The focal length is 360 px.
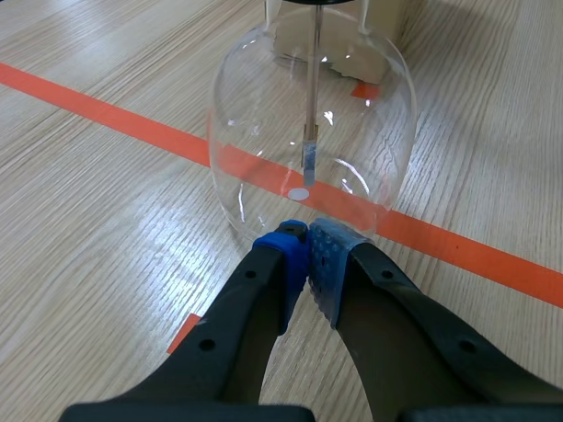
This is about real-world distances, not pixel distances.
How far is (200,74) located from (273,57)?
2.42 inches

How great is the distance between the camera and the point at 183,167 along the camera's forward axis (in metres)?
0.223

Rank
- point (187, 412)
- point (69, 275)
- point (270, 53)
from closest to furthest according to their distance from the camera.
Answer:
point (187, 412) → point (69, 275) → point (270, 53)

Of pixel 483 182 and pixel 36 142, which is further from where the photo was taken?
pixel 36 142

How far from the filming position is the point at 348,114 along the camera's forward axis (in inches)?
10.04

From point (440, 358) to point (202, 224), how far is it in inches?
5.96

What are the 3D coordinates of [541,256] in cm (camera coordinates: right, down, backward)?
(13.3, 2.3, -18.3)

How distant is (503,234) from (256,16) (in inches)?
11.36

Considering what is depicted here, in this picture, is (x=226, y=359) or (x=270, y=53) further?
(x=270, y=53)

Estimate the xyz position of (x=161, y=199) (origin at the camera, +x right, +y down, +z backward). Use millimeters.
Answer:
(-69, -7, -208)

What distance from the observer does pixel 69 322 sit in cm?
16.3

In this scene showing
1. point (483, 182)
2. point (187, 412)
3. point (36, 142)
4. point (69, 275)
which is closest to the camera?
point (187, 412)

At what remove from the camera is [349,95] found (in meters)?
0.270

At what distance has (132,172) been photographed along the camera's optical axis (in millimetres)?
221

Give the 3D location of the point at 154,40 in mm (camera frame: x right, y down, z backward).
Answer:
(-112, -149, -318)

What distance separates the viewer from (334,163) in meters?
0.224

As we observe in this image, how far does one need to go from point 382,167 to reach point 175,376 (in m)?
0.190

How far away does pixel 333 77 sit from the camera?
0.929ft

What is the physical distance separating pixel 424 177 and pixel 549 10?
27.6cm

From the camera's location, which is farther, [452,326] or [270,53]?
[270,53]

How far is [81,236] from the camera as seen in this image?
19.2cm

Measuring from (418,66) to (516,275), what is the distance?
7.36 inches

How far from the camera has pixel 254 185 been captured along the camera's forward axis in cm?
21.1
